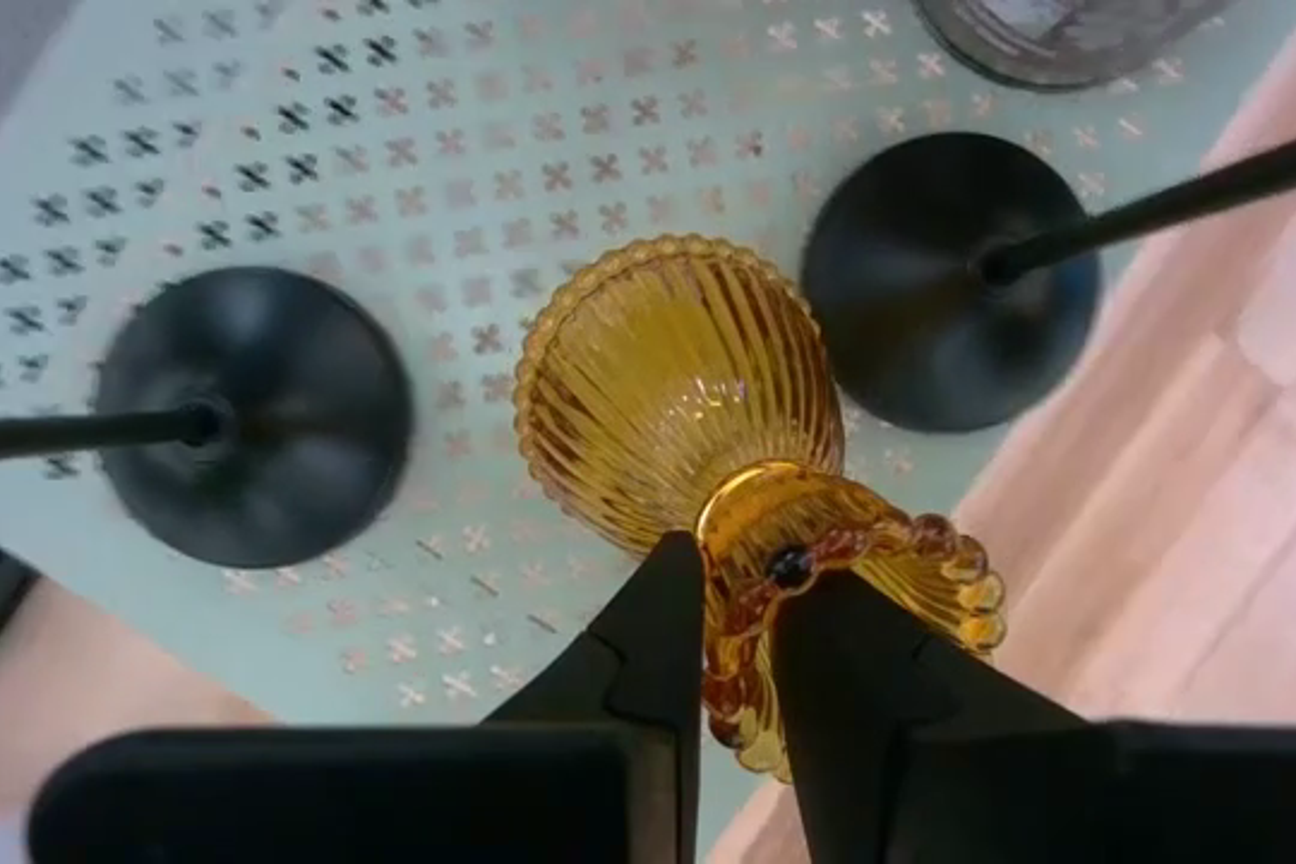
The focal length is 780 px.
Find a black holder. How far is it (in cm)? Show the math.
Location: (248, 428)
Endpoints: (129, 513), (201, 274)
Size in the image = √((201 - 129)² + (513 - 274)²) = 250 px
Actual size ≈ 5.4 cm
Depth = focal length · actual size / size in the image = 780 · 5.4 / 250 = 16.8 cm
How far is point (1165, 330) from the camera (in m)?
0.344
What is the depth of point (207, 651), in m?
0.184
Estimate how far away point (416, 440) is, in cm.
18.2
